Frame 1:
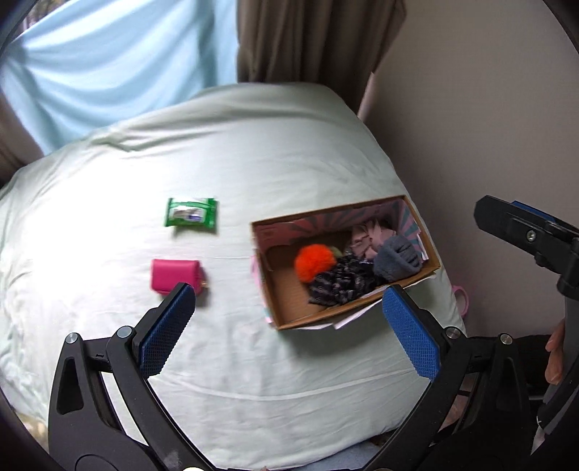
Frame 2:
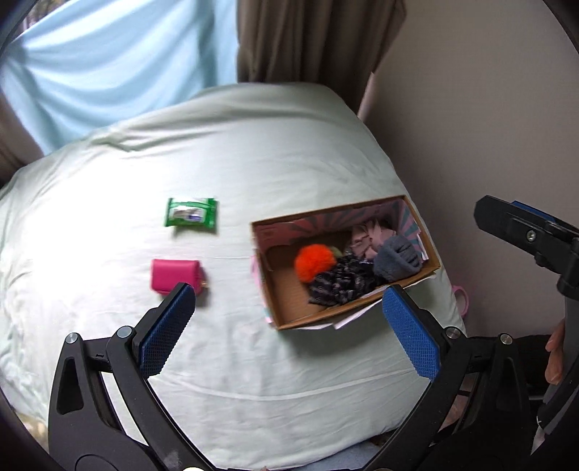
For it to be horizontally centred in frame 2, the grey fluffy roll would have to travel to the left.
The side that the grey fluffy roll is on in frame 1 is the right.
